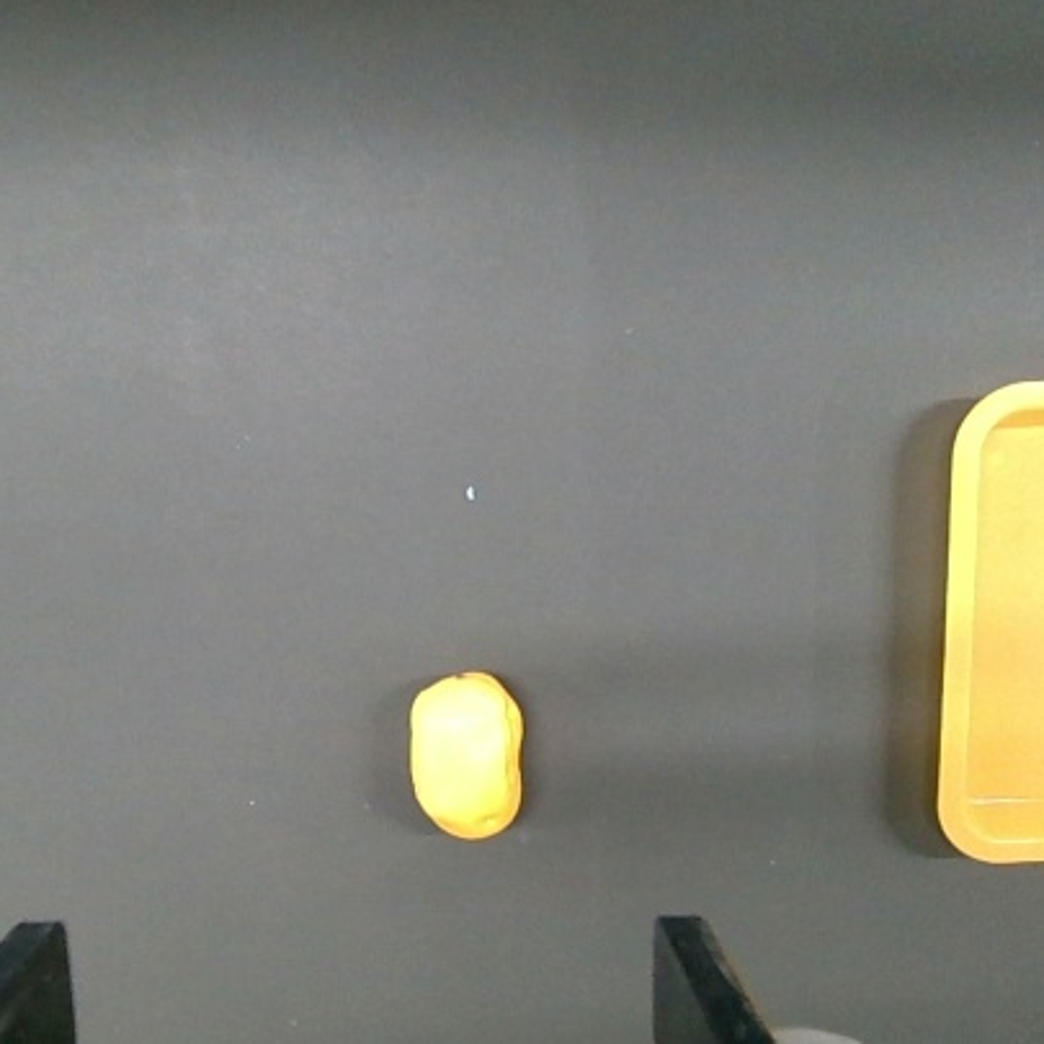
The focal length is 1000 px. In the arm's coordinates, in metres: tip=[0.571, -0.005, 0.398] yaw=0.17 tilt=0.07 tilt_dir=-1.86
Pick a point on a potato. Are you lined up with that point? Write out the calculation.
Potato: at (467, 754)
Going straight down, the gripper lands at: (432, 608)
Error right in the image ~ 0.019 m
Error up in the image ~ -0.074 m
Image right, in the arm's axes = (cos(yaw), sin(yaw)) = (cos(0.17), sin(0.17)) = (0.986, 0.169)
Image up, in the arm's axes = (-sin(yaw), cos(yaw)) = (-0.169, 0.986)
Move = error right * image right + error up * image up = 0.019 * (0.986, 0.169) + (-0.074) * (-0.169, 0.986) = (0.031, -0.070) m
Target = tip + move = (0.571, -0.005) + (0.031, -0.070) = (0.602, -0.075) m
Length of the move = sqrt(0.031**2 + (-0.070)**2) = 0.077 m
Lined up (within 0.02 m)? 0.077 >= 0.02, so no
